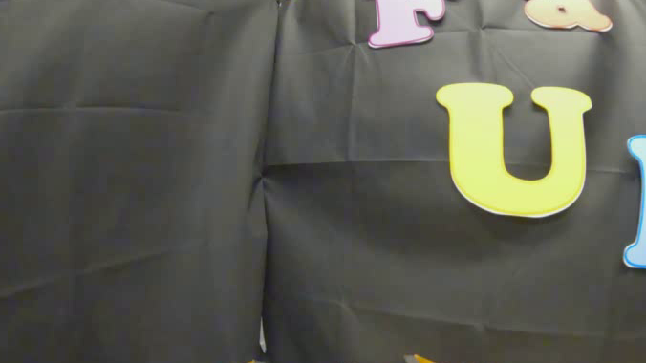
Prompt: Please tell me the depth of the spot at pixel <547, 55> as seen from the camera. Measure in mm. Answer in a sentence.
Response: The depth of the spot at pixel <547, 55> is 544 mm.

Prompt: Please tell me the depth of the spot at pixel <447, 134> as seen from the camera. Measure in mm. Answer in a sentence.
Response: The depth of the spot at pixel <447, 134> is 684 mm.

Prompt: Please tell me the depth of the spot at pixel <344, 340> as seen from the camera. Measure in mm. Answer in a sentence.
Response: The depth of the spot at pixel <344, 340> is 773 mm.

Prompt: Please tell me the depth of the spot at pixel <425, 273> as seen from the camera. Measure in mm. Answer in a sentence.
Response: The depth of the spot at pixel <425, 273> is 672 mm.

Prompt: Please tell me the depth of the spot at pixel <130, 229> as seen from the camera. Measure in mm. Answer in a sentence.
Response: The depth of the spot at pixel <130, 229> is 600 mm.

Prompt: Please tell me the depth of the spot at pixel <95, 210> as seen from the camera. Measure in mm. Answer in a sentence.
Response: The depth of the spot at pixel <95, 210> is 540 mm.

